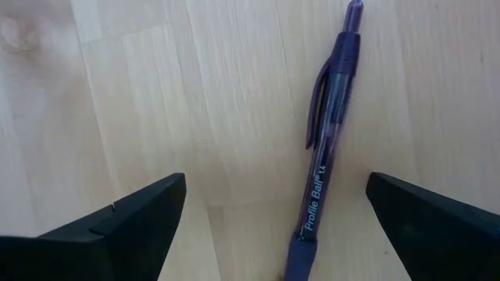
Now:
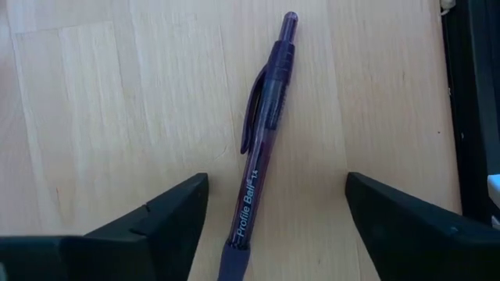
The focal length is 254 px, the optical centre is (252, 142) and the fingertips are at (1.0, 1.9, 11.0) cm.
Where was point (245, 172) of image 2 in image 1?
[312, 168]
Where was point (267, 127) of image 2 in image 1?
[333, 122]
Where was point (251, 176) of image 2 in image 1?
[318, 172]
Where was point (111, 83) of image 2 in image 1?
[172, 84]
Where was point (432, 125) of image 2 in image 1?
out of view
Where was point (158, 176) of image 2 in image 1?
[223, 172]
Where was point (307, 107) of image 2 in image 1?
[373, 99]
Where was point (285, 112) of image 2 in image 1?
[351, 106]
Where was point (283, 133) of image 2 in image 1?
[350, 127]
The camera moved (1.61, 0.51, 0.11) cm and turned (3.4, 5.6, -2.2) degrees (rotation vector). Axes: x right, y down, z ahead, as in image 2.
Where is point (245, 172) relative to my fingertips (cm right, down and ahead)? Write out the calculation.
In image 1: (312, 168)
Lens distortion: small
Without the rotation = (312, 168) rotated by (-3.4, -5.6, 2.2) degrees = (285, 185)
Parallax in x = 285 - 245 = 40 px
Pixels from centre = 285 - 252 = 33 px
Depth = (focal length * move right - pixels from centre * move ahead) / parallax = (254 * 1.61 - 33 * 0.11) / 40 = (408.94 - 3.63) / 40 = 405.31 / 40 = 10.1 cm
Right of the camera = (x - centre x) * depth / focal length = (245 - 252) * 10.1 / 254 = -0.3 cm
Down from the camera = (y - centre y) * depth / focal length = (172 - 142) * 10.1 / 254 = 1.2 cm
Offset = (right, down, depth) - fingertips = (-0.3, 1.2, 10.1) - (1.0, 1.9, 11.0) = (-1.3, -0.7, -0.9) cm
Is that point where the fingertips would close? yes
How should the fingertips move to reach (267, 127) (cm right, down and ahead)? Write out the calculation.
In image 1: (333, 122)
Lens distortion: small
Without the rotation = (333, 122) rotated by (-3.4, -5.6, 2.2) degrees = (307, 140)
Parallax in x = 307 - 267 = 40 px
Pixels from centre = 307 - 252 = 55 px
Depth = (focal length * move right - pixels from centre * move ahead) / parallax = (254 * 1.61 - 55 * 0.11) / 40 = (408.94 - 6.05) / 40 = 402.89 / 40 = 10.1 cm
Right of the camera = (x - centre x) * depth / focal length = (267 - 252) * 10.1 / 254 = 0.6 cm
Down from the camera = (y - centre y) * depth / focal length = (127 - 142) * 10.1 / 254 = -0.6 cm
Offset = (right, down, depth) - fingertips = (0.6, -0.6, 10.1) - (1.0, 1.9, 11.0) = (-0.4, -2.5, -0.9) cm
Is that point where the fingertips would close? no
